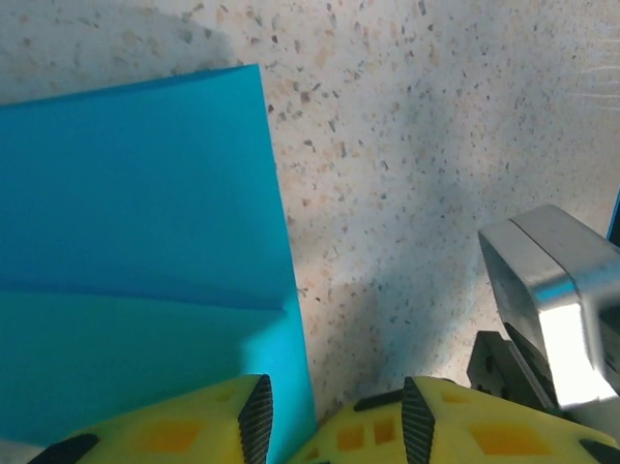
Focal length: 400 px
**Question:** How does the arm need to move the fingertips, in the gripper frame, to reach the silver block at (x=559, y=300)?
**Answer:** In the end effector's own frame, reaching the silver block at (x=559, y=300) takes a move of 49 mm to the right, 22 mm up and 7 mm forward.

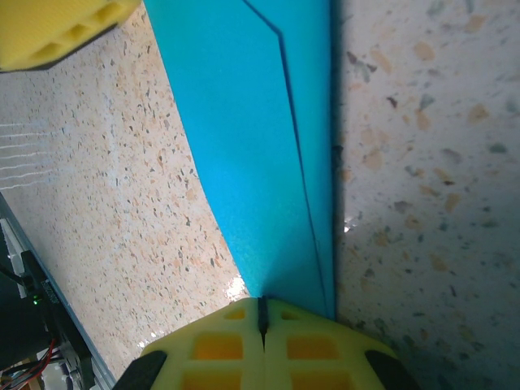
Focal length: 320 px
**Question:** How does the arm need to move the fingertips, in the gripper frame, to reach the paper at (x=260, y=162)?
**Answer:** In the end effector's own frame, reaching the paper at (x=260, y=162) takes a move of 2 mm to the left, 46 mm up and 3 mm forward.

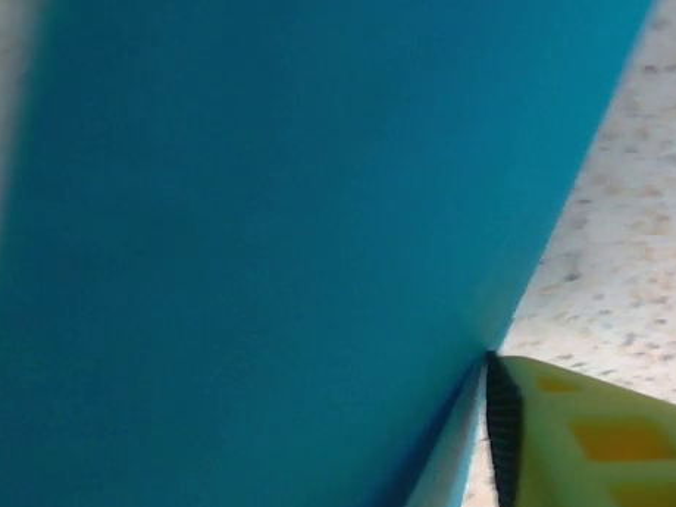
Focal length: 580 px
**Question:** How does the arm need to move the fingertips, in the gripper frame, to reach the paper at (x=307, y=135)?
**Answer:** In the end effector's own frame, reaching the paper at (x=307, y=135) takes a move of 16 mm to the left, 40 mm up and 9 mm forward.

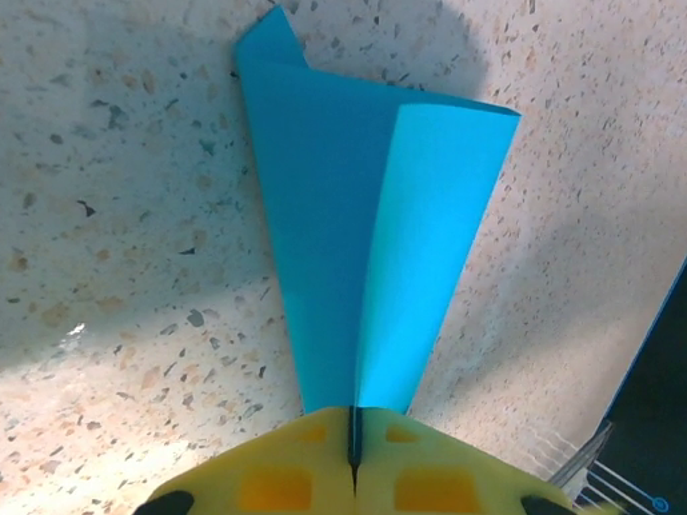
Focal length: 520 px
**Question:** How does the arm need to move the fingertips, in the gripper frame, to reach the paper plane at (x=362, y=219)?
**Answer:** In the end effector's own frame, reaching the paper plane at (x=362, y=219) takes a move of 1 mm to the right, 35 mm up and 16 mm forward.

